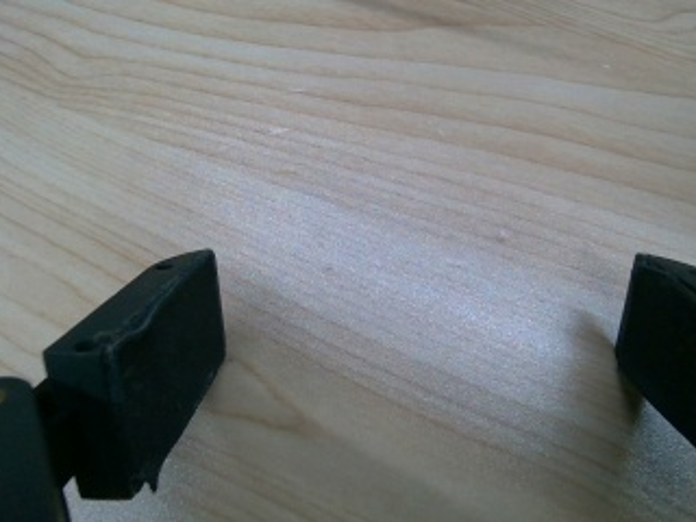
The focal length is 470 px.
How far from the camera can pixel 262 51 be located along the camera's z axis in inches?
5.60

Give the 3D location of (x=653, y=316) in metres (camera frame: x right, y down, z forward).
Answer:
(0.051, 0.009, 0.076)

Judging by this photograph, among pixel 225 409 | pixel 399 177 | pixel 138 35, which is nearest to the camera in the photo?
pixel 225 409

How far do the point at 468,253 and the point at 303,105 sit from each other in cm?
6.2

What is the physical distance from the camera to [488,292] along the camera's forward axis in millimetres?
103

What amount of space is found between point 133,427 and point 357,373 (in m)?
0.046

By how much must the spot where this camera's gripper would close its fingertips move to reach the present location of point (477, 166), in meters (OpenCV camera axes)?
(0.017, -0.031, 0.007)

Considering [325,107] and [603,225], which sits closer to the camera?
[603,225]

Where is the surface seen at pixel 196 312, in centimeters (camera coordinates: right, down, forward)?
(-2.5, 0.9, 8.1)

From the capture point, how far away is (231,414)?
96 mm

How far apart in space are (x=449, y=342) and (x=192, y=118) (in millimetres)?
91

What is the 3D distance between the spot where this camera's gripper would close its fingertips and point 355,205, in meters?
0.025

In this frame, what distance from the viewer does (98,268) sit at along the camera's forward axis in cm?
11.2

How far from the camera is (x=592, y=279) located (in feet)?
0.338

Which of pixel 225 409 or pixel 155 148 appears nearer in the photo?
pixel 225 409

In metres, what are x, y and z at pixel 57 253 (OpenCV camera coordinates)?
(-0.068, -0.002, 0.115)

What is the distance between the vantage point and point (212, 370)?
0.310 feet

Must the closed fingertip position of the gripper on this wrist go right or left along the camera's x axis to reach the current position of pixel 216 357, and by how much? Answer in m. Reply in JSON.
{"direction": "left", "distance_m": 0.043}

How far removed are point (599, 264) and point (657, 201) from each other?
0.025m

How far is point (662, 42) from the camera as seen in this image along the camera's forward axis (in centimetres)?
13.6

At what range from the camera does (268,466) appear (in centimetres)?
9.1

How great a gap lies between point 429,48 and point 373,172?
49 millimetres

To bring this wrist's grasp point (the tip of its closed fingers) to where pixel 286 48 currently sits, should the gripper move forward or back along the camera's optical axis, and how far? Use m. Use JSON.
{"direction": "forward", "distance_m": 0.031}

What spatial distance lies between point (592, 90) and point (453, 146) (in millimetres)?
46

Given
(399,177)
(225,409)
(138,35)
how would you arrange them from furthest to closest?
(138,35) > (399,177) > (225,409)

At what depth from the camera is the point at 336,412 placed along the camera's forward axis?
0.094 m
